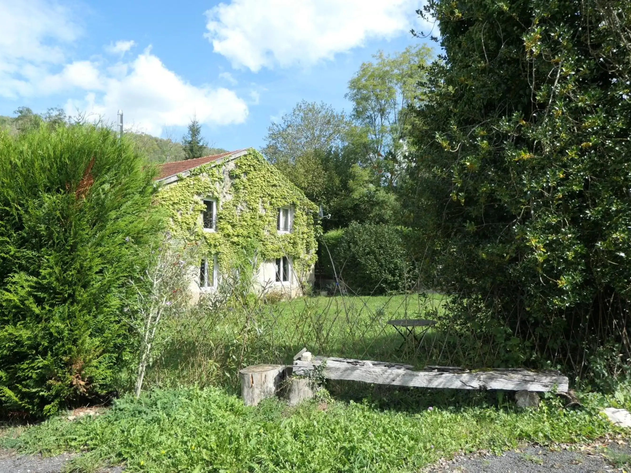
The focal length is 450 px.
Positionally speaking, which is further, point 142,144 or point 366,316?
point 142,144

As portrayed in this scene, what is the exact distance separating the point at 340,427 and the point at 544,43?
15.3 feet

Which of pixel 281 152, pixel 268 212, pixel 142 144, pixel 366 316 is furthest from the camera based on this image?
pixel 281 152

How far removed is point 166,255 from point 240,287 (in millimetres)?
1177

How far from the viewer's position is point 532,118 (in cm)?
534

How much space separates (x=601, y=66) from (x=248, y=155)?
52.9 feet

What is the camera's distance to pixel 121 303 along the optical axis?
5.33 meters

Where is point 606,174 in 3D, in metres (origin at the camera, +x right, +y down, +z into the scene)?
(3.12, -0.66, 4.88)

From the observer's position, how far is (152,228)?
607 cm

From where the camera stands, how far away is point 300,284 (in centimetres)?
606

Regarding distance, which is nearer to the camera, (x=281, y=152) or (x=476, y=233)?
(x=476, y=233)

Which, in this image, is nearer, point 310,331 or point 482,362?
point 482,362

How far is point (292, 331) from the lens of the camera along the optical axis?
6.83 m

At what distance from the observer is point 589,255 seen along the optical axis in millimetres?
4871

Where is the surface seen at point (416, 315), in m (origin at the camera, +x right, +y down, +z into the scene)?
(1.59, 1.25, 7.13)

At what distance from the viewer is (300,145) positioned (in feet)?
138

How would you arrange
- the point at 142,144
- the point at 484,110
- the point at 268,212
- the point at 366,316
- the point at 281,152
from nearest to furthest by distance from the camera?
the point at 484,110
the point at 366,316
the point at 142,144
the point at 268,212
the point at 281,152

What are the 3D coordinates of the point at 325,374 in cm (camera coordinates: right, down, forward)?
(12, 166, 541)

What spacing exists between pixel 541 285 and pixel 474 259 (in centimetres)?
87

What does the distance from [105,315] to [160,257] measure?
0.92 metres

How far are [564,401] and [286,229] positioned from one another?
18027mm

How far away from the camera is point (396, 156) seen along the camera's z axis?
7.33 metres

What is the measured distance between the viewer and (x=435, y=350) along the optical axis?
605cm
